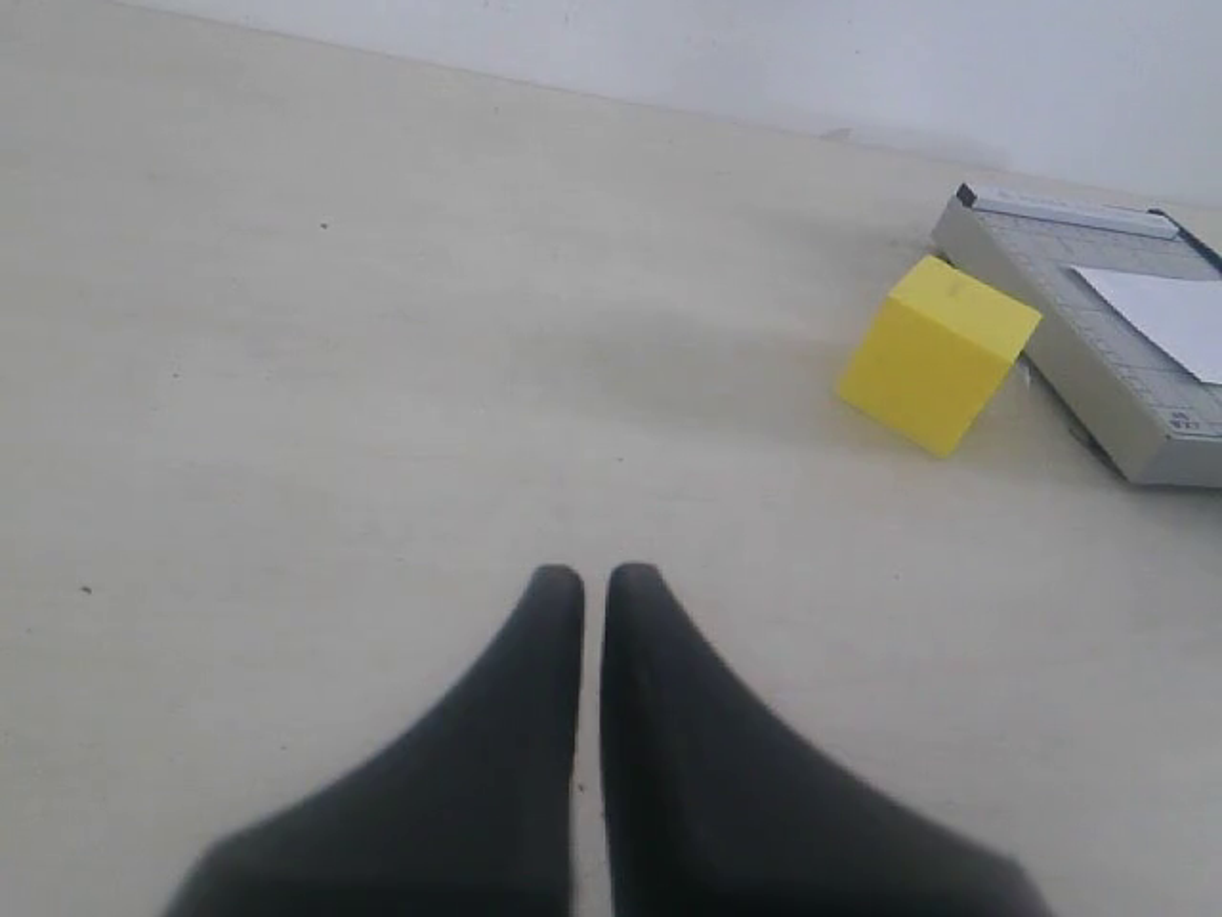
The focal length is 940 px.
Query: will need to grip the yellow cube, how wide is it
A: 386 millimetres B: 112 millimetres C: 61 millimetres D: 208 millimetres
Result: C
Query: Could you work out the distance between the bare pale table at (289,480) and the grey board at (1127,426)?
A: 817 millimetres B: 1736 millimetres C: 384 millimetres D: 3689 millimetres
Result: C
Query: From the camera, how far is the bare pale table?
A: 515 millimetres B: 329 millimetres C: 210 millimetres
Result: B
